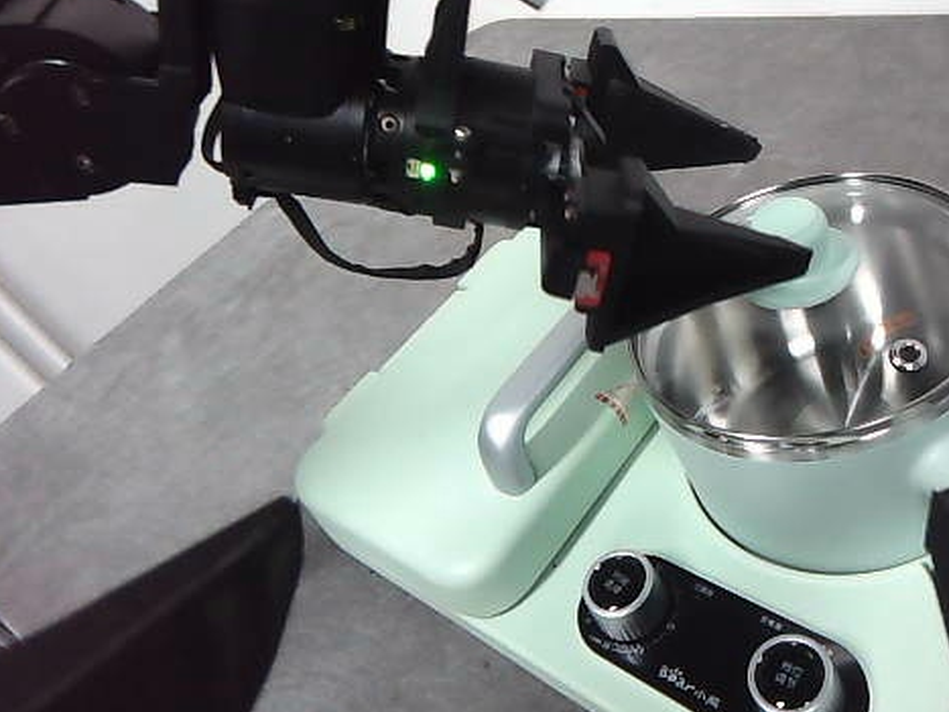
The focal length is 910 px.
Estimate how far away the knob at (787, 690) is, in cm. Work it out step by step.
True size ≈ 3.1 cm
Edge pixels: (757, 701), (836, 674)
Size in the image = √((836 - 757)² + (701 - 674)²) = 83 px
Distance = focal length · true size / size in the image = 910 · 3.1 / 83 = 34.0 cm
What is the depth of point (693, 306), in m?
0.339
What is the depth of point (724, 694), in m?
0.365
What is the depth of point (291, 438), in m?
0.670
